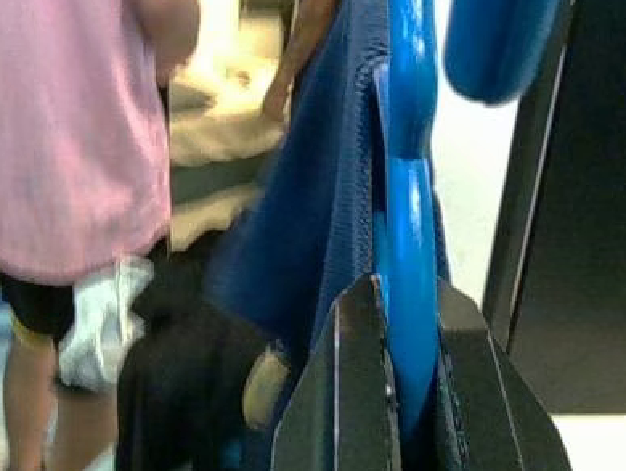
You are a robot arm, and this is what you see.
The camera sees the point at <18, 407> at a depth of 42.2 inches.
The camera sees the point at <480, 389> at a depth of 2.9 inches.
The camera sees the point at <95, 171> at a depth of 30.3 inches.
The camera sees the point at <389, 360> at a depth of 3.1 inches.
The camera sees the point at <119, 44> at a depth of 27.8 inches.
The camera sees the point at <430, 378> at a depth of 3.1 inches.
